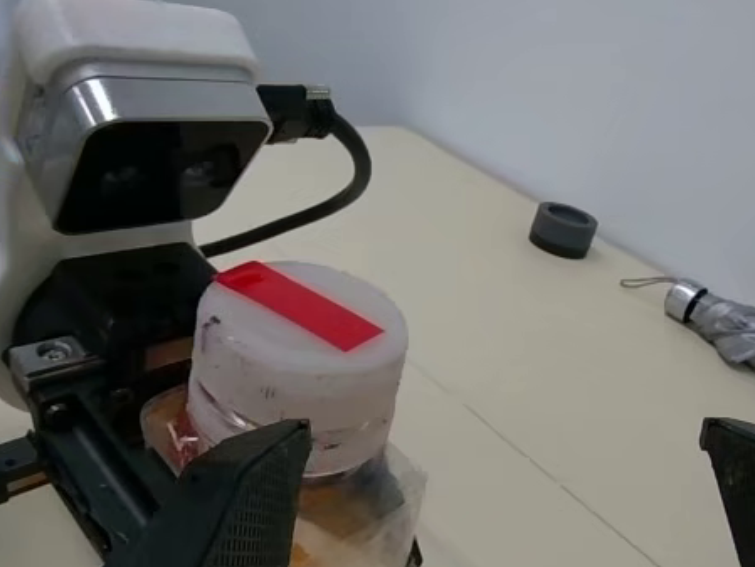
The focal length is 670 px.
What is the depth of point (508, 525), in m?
0.331
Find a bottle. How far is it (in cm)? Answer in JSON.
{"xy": [298, 342], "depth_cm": 12.1}
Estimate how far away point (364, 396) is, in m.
0.124
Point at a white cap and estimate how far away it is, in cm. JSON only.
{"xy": [264, 369], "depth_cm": 11.6}
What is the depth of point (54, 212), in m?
0.139
